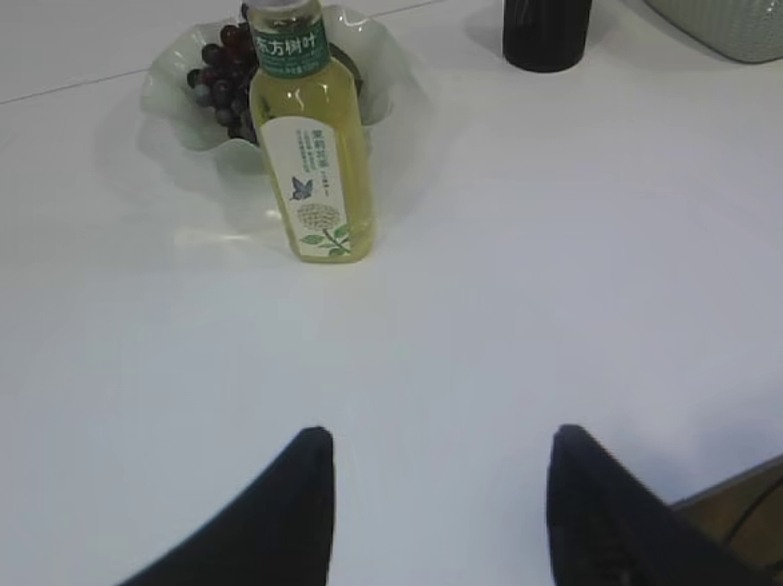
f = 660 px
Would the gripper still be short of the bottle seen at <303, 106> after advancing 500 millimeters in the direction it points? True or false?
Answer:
False
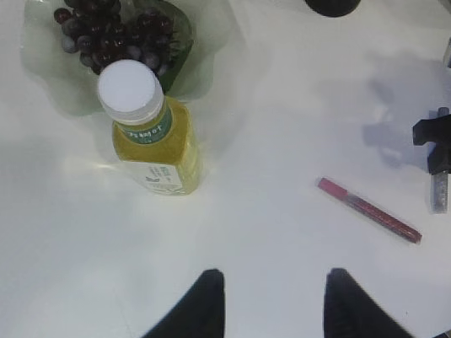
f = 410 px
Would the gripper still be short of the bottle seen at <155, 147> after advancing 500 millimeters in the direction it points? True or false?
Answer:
False
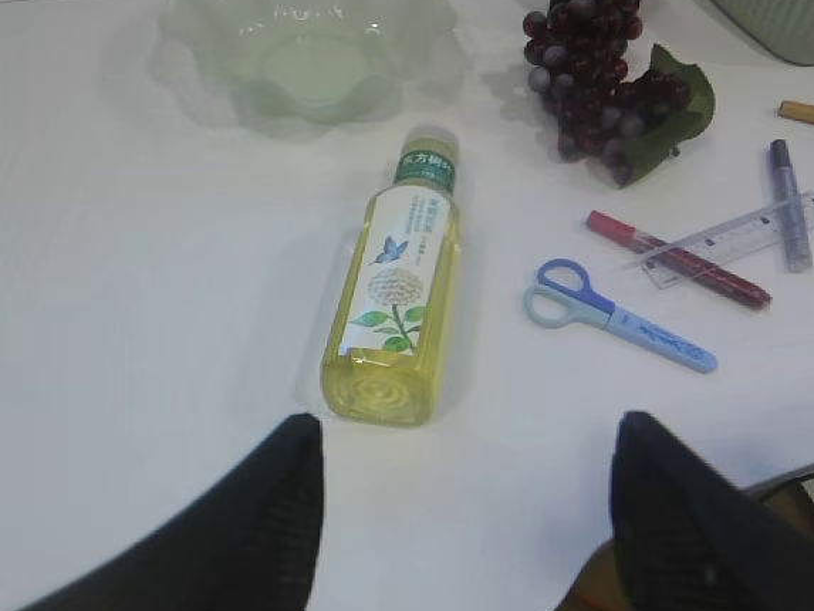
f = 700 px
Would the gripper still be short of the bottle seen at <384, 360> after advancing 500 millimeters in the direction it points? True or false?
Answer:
False
